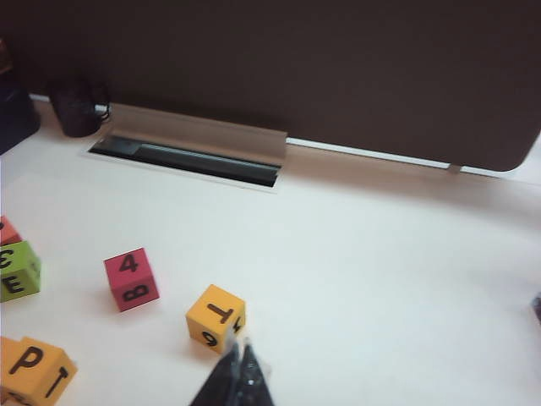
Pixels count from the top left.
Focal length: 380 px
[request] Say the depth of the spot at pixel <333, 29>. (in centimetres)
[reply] 59.9
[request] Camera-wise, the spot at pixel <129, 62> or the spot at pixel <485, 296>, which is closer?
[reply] spot at pixel <485, 296>
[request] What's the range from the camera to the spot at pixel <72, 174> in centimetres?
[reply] 70.0
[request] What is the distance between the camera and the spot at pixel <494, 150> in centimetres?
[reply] 67.8
